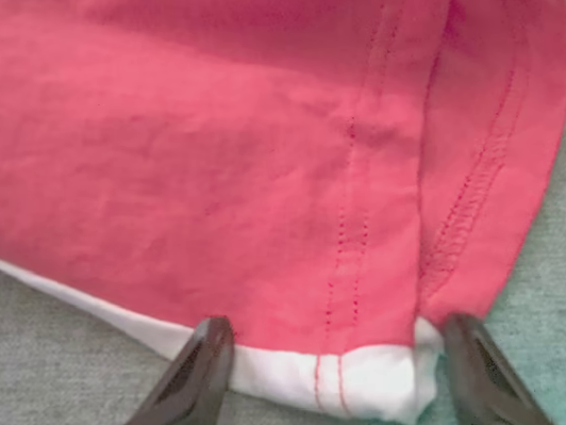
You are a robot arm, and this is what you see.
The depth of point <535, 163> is thirteen centimetres.
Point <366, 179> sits twelve centimetres from the camera.
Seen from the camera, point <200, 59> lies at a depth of fifteen centimetres.
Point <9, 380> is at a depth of eleven centimetres.
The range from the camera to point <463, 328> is ten centimetres.
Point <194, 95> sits fourteen centimetres from the camera.
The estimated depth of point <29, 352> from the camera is eleven centimetres.
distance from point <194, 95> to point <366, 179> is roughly five centimetres
